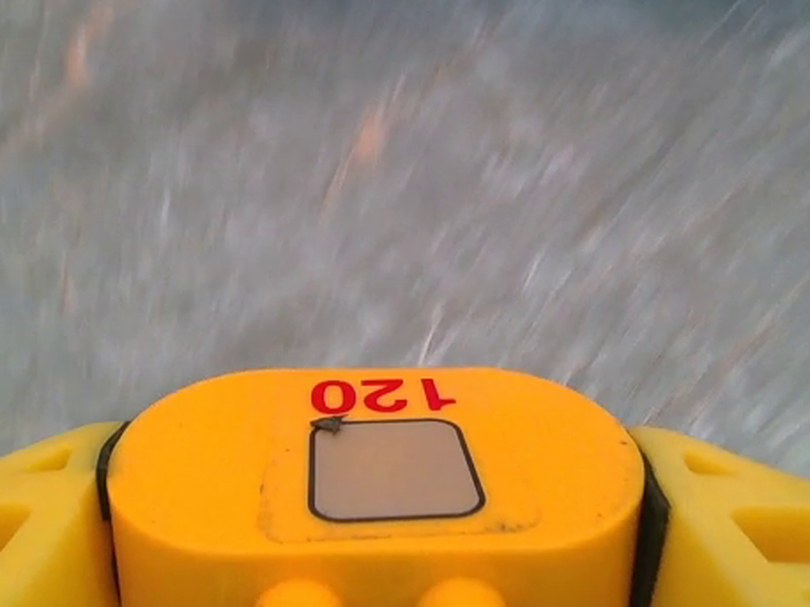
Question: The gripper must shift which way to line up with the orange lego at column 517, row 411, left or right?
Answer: Right.

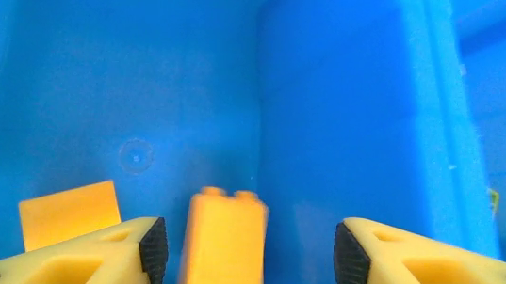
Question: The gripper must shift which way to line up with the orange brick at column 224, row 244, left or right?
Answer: Left.

